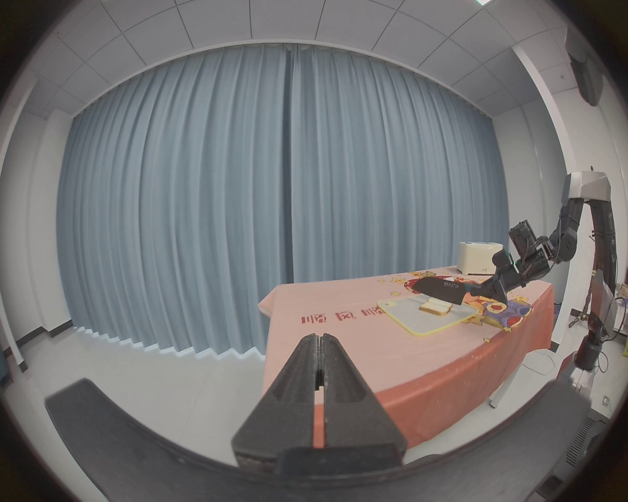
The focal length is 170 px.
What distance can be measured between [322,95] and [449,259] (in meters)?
1.949

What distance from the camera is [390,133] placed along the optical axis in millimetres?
1245

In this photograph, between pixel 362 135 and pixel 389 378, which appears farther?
pixel 362 135

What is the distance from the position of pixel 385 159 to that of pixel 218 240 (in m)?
1.450

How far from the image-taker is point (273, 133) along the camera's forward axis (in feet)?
3.534

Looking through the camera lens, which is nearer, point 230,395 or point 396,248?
point 230,395

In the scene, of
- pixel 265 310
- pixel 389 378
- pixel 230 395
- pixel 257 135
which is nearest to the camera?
pixel 389 378

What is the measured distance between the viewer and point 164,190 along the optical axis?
997 millimetres

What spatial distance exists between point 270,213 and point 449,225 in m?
1.685

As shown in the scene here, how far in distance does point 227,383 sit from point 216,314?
0.523 meters

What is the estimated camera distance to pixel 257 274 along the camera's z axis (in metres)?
1.162

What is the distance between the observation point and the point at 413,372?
214 mm

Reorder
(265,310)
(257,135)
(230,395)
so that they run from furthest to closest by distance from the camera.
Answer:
(257,135), (230,395), (265,310)

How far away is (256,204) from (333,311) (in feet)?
3.032

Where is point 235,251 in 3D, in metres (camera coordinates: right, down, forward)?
(-0.555, 0.012, 1.144)

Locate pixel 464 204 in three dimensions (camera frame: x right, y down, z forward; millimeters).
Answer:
(1648, -492, 1446)

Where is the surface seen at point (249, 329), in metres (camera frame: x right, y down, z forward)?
(-0.519, 0.644, 1.246)

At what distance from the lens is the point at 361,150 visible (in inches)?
48.20

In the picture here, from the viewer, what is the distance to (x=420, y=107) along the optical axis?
4.135 feet

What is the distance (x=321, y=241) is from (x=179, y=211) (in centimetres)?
108.4

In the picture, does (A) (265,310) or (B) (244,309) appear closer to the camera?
(A) (265,310)

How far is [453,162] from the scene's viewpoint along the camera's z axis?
1.377 meters

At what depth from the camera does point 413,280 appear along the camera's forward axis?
0.697 meters
